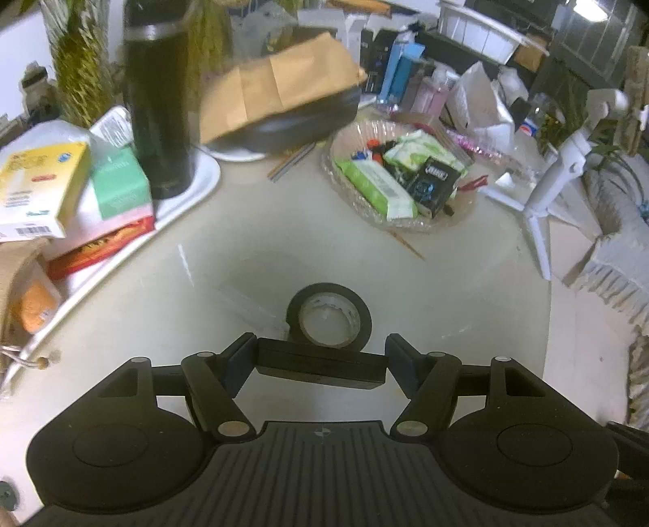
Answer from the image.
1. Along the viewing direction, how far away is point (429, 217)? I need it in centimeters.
About 35.8 cm
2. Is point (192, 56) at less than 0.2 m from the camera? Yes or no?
No
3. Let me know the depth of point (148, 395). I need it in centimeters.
About 6.7 cm
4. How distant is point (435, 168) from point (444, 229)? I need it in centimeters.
About 8.2 cm
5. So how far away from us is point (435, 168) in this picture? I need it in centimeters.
About 35.5 cm
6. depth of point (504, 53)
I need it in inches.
About 19.3 in
